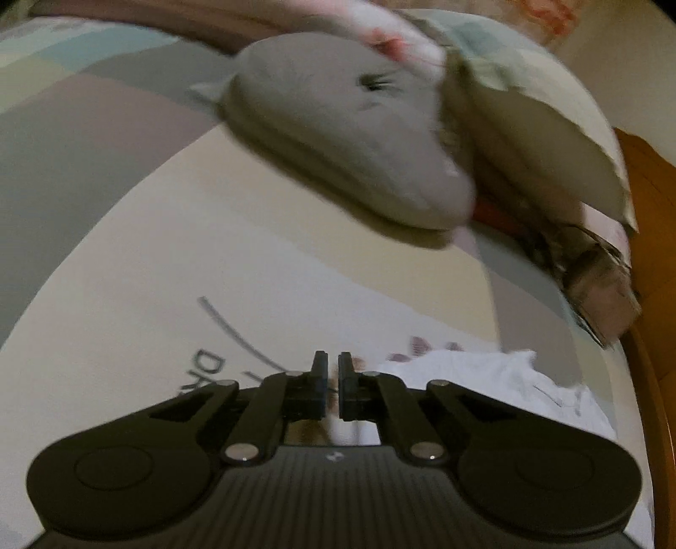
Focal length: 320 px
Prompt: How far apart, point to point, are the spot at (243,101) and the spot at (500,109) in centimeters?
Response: Roughly 32.2 centimetres.

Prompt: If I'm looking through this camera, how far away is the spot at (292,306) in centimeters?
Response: Maybe 19.4 centimetres.

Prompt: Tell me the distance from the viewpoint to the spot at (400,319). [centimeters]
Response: Looks like 23.5 centimetres.

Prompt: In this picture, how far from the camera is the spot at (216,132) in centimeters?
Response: Its depth is about 26.2 centimetres.

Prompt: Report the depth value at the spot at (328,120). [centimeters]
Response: Maybe 23.8 centimetres.

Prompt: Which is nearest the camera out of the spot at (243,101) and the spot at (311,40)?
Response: It looks like the spot at (243,101) is nearer.

